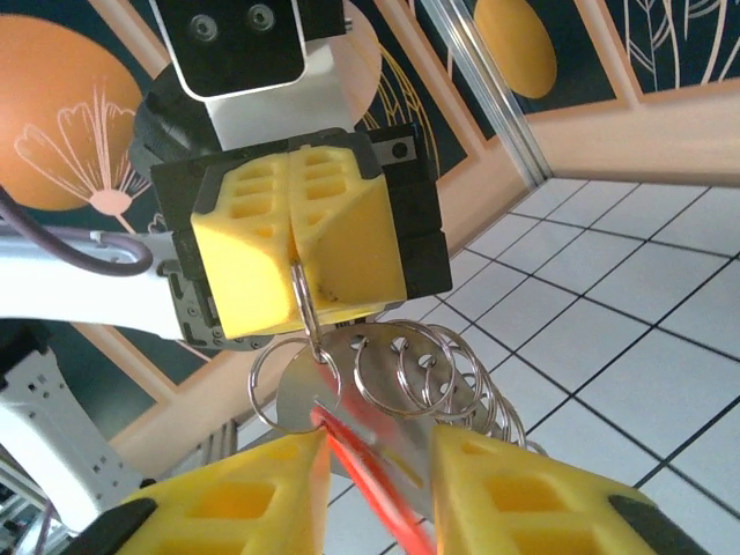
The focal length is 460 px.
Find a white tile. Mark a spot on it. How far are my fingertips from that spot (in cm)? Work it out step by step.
Where the fingertips would meet: at (379, 450), depth ≈ 9.3 cm
White tile: at (666, 387), depth ≈ 36.4 cm
Forward = object depth - fingertip depth = 36.4 - 9.3 = 27.1 cm
Right of the fingertips ≈ 23.7 cm
Down from the fingertips ≈ 5.1 cm
Straight-line distance = √(forward² + right² + down²) = √(27.1² + 23.7² + 5.1²) = 36.4 cm
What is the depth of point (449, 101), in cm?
79.1
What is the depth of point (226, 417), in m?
0.830
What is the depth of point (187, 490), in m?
0.067
